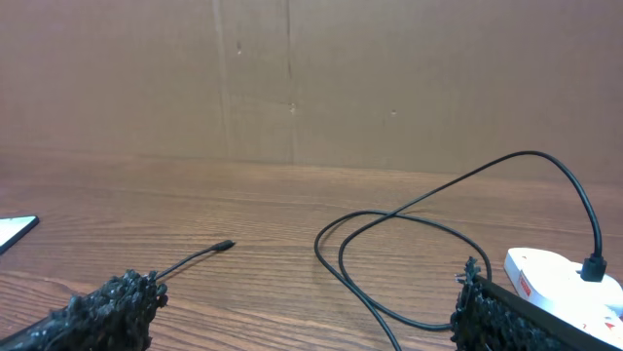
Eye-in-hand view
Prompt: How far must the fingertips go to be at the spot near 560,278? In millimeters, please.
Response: 288 mm

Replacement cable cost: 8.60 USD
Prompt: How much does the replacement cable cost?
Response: The replacement cable costs 8.60 USD.

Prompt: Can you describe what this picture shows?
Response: A black cable lies looped on a wooden table with one end raised over a white object on the right, with two dark gripper fingers at the bottom and a plain brownish panel behind.

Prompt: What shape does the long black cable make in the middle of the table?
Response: It curves around in a loose loop that crosses over itself.

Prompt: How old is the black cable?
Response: I can't tell the cable's age from this photo.

